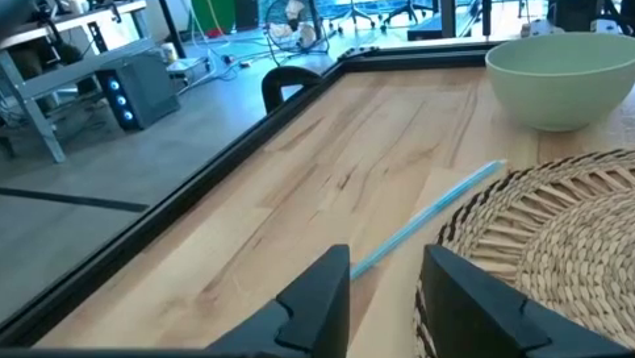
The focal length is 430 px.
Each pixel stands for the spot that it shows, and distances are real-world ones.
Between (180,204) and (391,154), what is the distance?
0.743 feet

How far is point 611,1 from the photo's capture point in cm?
57.6

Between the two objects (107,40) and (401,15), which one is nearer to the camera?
(107,40)

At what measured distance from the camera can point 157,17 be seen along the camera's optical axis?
453.7cm

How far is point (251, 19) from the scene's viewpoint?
196.03 inches

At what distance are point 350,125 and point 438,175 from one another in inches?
7.10

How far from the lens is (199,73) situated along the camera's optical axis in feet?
14.573

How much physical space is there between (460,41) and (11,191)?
10.216 ft

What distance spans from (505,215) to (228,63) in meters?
4.494

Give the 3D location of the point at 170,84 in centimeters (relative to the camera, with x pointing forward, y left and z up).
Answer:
(374.2, 124.3, 79.6)

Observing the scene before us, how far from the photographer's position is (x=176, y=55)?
462.3 cm

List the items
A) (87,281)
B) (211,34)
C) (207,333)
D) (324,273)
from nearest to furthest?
(324,273) → (207,333) → (87,281) → (211,34)

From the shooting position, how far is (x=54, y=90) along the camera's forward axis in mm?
3245

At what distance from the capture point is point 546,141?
1.379 feet

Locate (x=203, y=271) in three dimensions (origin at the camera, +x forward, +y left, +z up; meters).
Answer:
(0.354, 0.093, -0.076)

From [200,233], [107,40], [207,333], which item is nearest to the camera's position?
[207,333]

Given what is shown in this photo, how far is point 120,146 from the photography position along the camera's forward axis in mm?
3248

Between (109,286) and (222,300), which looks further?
(109,286)

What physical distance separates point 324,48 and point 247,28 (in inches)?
45.30

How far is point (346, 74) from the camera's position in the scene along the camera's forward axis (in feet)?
2.506

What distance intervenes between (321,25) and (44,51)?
2455mm

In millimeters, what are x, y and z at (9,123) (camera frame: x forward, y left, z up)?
(3672, 2511, 454)

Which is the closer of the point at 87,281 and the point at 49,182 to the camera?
the point at 87,281
